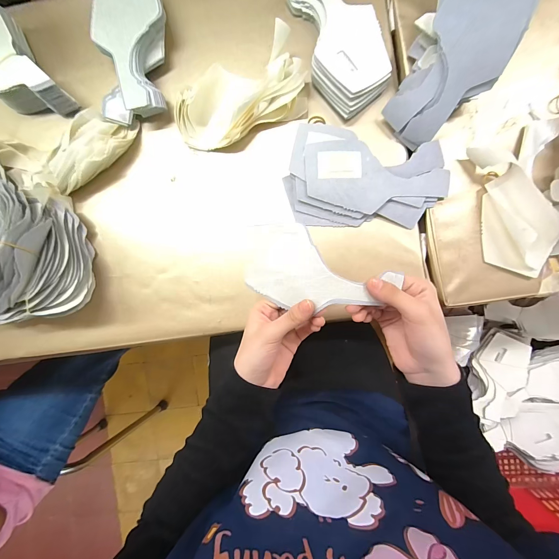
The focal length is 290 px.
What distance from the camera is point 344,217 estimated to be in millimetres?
381

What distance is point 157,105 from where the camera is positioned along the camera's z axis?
377 mm

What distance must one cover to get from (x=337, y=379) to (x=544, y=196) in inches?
14.55

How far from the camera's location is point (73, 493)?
45.87 inches

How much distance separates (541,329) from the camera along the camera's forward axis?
624 mm

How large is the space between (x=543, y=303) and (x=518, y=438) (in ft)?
0.969

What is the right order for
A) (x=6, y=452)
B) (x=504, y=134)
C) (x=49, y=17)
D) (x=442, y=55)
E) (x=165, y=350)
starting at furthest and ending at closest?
(x=165, y=350), (x=6, y=452), (x=49, y=17), (x=504, y=134), (x=442, y=55)

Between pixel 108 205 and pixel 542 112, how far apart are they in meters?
0.586

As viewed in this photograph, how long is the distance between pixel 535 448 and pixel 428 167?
0.658 m

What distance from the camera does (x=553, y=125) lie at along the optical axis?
33.6 cm

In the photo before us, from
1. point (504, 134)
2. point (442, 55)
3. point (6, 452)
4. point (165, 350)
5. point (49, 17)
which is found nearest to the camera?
point (442, 55)

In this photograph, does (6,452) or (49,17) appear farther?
(6,452)

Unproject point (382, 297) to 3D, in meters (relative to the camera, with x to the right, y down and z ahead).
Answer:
(0.097, 0.017, 0.268)

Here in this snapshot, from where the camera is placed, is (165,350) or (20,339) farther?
(165,350)

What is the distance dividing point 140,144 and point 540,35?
54.3 centimetres

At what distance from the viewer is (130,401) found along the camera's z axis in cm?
113.6

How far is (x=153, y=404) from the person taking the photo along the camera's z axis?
3.748ft

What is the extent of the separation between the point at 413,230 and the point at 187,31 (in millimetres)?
418

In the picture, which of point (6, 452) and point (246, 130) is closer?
point (246, 130)

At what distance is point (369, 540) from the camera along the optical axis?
23.2 cm

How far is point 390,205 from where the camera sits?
0.370 metres

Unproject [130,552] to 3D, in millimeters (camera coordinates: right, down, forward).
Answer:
(-149, 273, 287)

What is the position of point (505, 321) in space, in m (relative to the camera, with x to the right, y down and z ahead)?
(0.499, 0.092, 0.632)
